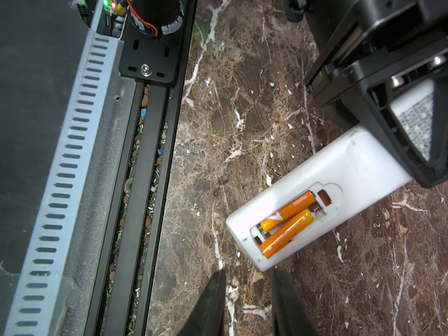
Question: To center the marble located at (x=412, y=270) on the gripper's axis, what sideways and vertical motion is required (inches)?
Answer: 10 right; 7 down

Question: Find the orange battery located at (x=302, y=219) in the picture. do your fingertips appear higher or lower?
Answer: lower

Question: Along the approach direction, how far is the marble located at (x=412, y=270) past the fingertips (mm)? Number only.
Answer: 133

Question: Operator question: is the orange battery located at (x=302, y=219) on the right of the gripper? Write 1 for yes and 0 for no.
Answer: 1

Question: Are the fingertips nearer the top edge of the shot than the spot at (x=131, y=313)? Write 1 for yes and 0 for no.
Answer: 1

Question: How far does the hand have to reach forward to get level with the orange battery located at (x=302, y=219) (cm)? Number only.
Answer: 4

